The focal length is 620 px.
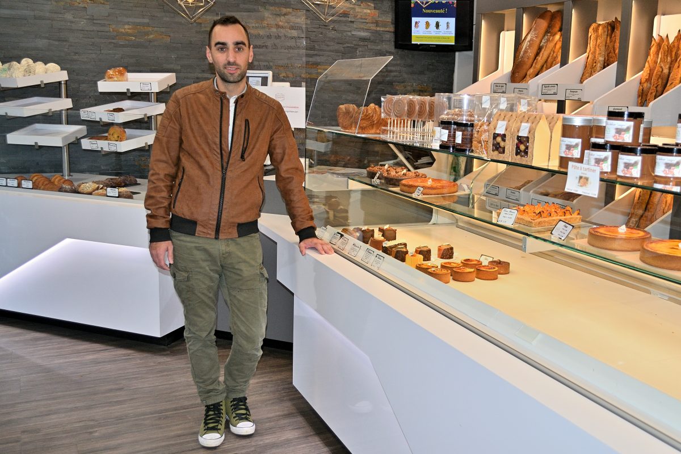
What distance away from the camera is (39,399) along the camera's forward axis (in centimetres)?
299

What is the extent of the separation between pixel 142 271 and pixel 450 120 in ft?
7.29

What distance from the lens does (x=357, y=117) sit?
2633mm

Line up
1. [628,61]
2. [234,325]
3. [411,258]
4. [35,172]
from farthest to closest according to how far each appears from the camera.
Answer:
[35,172], [628,61], [234,325], [411,258]

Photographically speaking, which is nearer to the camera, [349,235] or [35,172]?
[349,235]

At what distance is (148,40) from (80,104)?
0.64 m

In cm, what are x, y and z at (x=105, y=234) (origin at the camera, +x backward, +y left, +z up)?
(-365, 138, -4)

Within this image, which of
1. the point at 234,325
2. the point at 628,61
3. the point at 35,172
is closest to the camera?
the point at 234,325

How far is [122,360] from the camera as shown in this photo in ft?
11.3

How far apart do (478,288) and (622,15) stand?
213cm

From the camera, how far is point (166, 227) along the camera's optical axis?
2.49 metres

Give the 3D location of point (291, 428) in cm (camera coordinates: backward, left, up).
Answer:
(-279, 22, -90)

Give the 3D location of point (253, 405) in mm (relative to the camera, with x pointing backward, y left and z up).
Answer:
(-2982, 418, -857)

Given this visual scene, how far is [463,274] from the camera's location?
2.04 metres

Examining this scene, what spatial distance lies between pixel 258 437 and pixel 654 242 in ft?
6.20

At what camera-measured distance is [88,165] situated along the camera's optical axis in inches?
150

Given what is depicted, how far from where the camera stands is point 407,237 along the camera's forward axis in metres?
2.45

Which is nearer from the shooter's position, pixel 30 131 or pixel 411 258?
pixel 411 258

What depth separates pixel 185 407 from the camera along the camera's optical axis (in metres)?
2.95

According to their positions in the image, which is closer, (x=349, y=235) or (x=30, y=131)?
(x=349, y=235)

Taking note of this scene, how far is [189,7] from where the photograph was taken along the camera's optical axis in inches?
166

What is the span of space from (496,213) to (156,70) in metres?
3.09

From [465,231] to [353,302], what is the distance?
0.54 m
